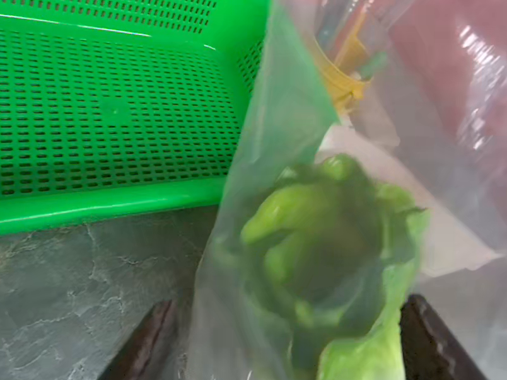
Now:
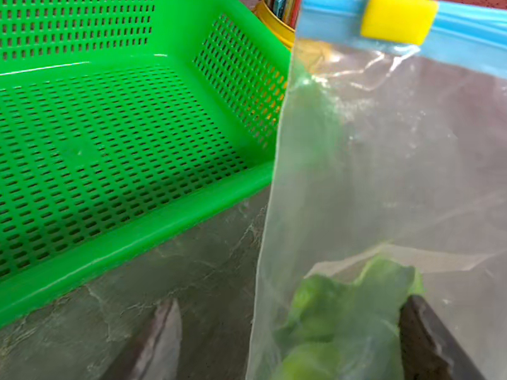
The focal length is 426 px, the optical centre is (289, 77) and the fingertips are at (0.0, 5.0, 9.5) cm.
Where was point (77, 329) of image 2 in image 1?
[69, 259]
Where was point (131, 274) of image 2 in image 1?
[126, 230]
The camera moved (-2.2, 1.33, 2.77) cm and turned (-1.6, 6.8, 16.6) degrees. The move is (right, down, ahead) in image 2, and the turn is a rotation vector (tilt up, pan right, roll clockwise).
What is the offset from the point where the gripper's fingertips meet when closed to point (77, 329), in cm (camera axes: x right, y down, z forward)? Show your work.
Match in image 1: (69, 259)
Lens distortion: small
Without the rotation = (69, 259) rotated by (1.6, -6.8, -16.6) degrees = (70, 321)
Parallax in y = 321 − 329 = -8 px, too small to triangulate
Depth by eye ≈ 26.7 cm
Right of the camera ≈ -13.3 cm
Down from the camera ≈ 14.9 cm
From the fingertips = (right, down, depth) − fingertips = (-13.3, 14.9, 26.7) − (0.0, 5.0, 9.5) = (-13.3, 9.9, 17.2) cm
Would the fingertips close on that exact spot? no
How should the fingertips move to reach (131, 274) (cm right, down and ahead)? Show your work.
Match in image 1: (126, 230)
Lens distortion: small, but non-square pixels can throw off triangulation
Depth by eye ≈ 30.7 cm
Right of the camera ≈ -11.4 cm
Down from the camera ≈ 13.3 cm
From the fingertips = (right, down, depth) − fingertips = (-11.4, 13.3, 30.7) − (0.0, 5.0, 9.5) = (-11.4, 8.3, 21.2) cm
Would the fingertips close on that exact spot? no
